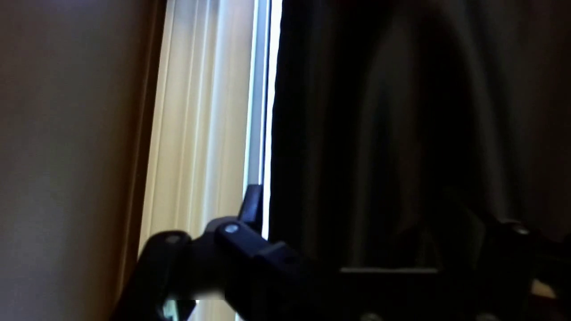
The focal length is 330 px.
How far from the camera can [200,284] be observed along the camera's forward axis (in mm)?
114

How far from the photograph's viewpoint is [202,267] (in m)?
0.112

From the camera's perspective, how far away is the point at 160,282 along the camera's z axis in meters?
0.088

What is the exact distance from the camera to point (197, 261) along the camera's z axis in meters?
0.110

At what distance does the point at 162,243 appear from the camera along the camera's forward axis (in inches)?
4.14

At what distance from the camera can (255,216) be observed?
13.0 centimetres

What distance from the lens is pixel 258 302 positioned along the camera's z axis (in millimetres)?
98
